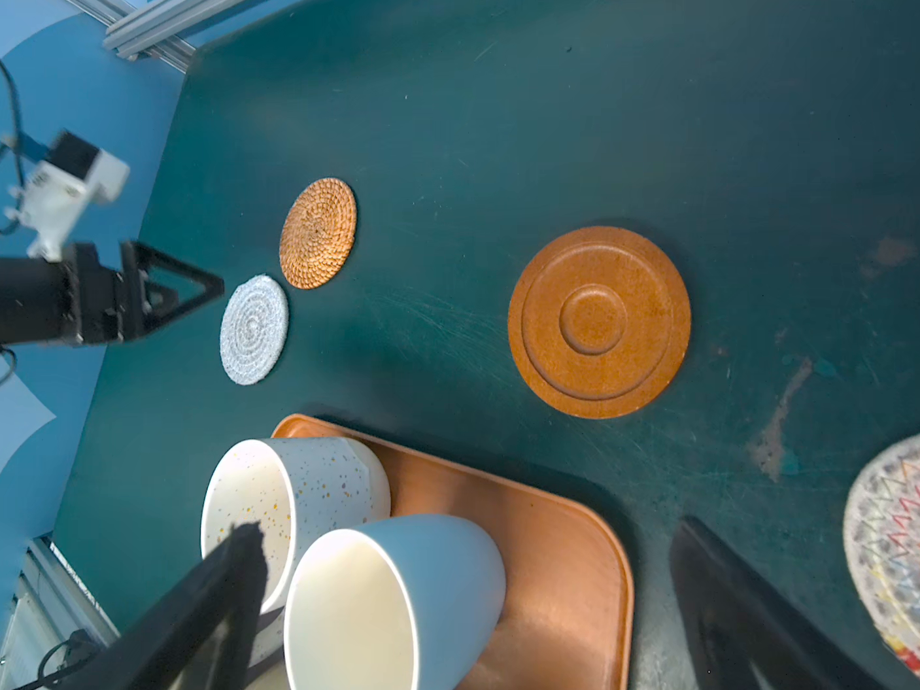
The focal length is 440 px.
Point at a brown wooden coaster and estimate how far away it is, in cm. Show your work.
Pixel: (600, 301)
Edge pixels: (599, 226), (599, 418)
Span in the image = 418 - 226 = 192 px
True span: about 10.9 cm
Distance from the camera = focal length * true span / span in the image = 440 * 10.9 / 192 = 25.0 cm
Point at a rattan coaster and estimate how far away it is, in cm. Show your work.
Pixel: (317, 238)
Edge pixels: (300, 288), (336, 179)
Span in the image = sqrt((336 - 300)^2 + (288 - 179)^2) = 115 px
True span: about 10.7 cm
Distance from the camera = focal length * true span / span in the image = 440 * 10.7 / 115 = 40.9 cm
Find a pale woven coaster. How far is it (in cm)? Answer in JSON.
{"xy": [252, 331], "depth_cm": 45.3}
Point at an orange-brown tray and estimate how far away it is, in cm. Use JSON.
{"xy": [552, 666], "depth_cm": 24.3}
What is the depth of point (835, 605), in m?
0.194
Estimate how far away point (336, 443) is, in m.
0.305
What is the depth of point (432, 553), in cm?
21.5
